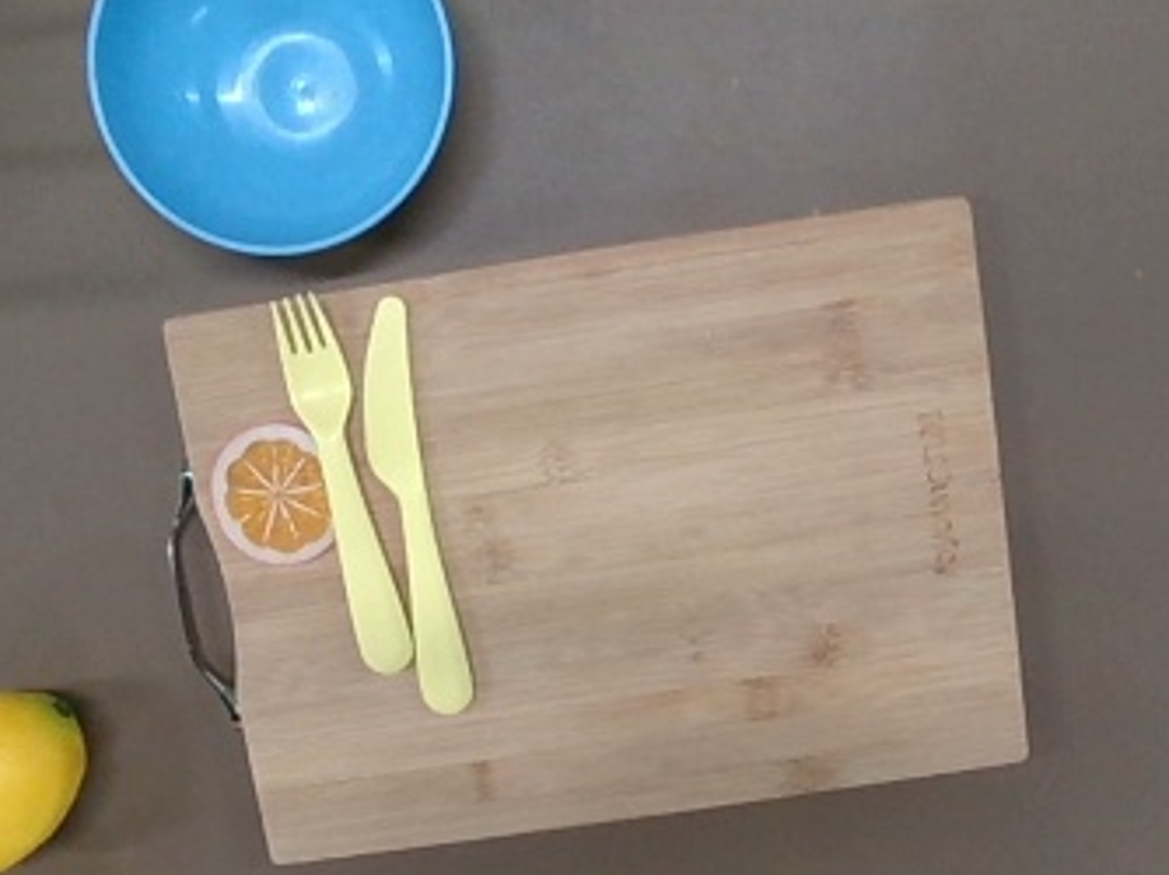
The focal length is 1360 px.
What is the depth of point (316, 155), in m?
0.533
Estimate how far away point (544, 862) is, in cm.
59.1
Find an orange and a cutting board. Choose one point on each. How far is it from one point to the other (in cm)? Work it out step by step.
Orange: at (271, 495), depth ≈ 55.2 cm
Cutting board: at (712, 449), depth ≈ 55.1 cm
Offset in the image plane ≈ 18.0 cm
Depth offset = 55.2 − 55.1 = 0.1 cm
Distance = √(offset in the image plane² + depth offset²) = √(18.0² + 0.1²) = 18.0 cm
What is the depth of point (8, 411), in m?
0.563
